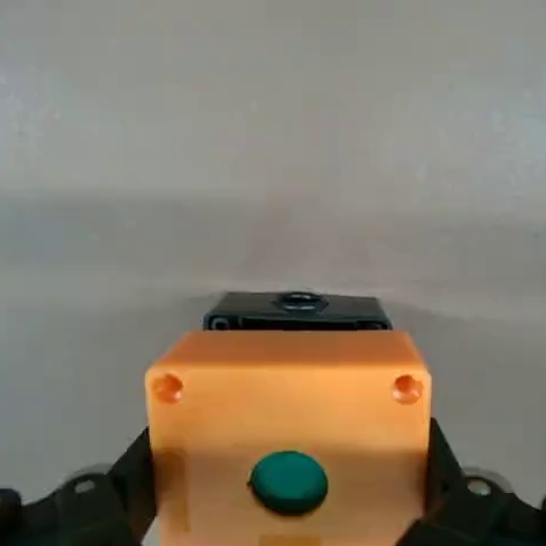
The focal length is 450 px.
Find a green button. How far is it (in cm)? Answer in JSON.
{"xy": [290, 482], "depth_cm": 12.0}
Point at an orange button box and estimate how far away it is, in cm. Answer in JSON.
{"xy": [286, 403], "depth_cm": 11.6}
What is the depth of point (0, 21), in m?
0.172
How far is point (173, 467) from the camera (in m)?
0.119
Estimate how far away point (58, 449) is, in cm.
20.9
